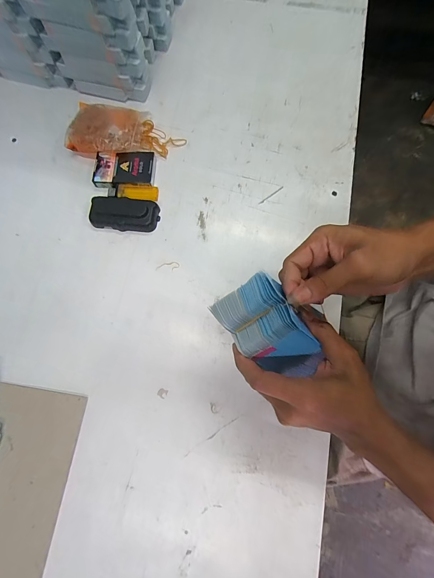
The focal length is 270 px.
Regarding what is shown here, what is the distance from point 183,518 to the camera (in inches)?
13.31

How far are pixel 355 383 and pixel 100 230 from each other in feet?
1.338

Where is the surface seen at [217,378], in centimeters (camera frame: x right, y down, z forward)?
(0.1, 12.5, 38.2)

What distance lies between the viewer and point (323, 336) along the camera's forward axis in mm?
264

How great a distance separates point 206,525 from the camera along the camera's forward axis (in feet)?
1.106

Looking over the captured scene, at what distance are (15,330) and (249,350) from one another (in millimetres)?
356

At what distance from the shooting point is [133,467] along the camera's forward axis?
0.352 m

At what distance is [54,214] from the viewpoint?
1.471ft

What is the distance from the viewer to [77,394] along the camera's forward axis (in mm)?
374

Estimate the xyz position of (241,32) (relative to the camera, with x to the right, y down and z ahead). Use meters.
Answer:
(0.050, -0.528, 0.564)

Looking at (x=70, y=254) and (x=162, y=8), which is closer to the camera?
(x=70, y=254)

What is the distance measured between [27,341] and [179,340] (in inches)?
8.70

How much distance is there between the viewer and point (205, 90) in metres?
0.524

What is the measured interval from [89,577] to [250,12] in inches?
38.57

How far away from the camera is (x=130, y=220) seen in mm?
425

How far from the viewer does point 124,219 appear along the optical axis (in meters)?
0.424

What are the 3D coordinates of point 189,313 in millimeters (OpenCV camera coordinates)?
(-41, 36, 406)

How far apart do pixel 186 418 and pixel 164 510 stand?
0.354ft

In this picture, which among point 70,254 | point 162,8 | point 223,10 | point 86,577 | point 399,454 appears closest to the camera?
point 399,454

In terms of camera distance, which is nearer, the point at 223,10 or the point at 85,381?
the point at 85,381

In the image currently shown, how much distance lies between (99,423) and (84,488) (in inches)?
2.99

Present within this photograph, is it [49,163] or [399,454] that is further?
[49,163]

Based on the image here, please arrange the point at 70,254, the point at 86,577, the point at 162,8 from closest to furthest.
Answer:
the point at 86,577, the point at 70,254, the point at 162,8
